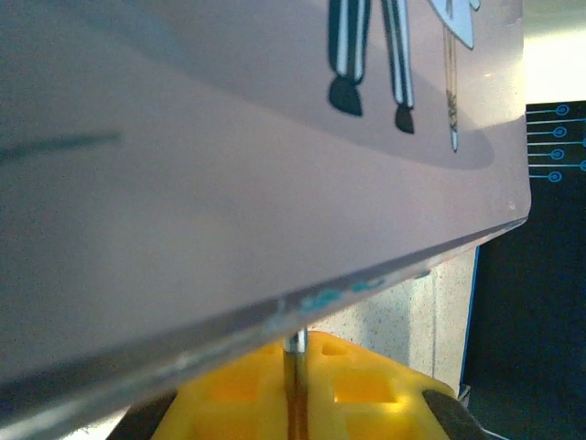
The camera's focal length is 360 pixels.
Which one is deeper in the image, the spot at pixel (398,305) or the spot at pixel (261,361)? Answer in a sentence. I think the spot at pixel (398,305).
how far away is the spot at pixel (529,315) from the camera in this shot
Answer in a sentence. Its depth is about 56.6 cm.
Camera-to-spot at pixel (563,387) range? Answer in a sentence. The depth is 52.8 cm.
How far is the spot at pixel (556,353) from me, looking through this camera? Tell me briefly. 53.9 cm, roughly.
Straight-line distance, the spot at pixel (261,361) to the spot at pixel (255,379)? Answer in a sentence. My estimate is 0.5 cm.
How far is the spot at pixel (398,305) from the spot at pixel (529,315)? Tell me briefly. Around 38.3 cm, point to point.
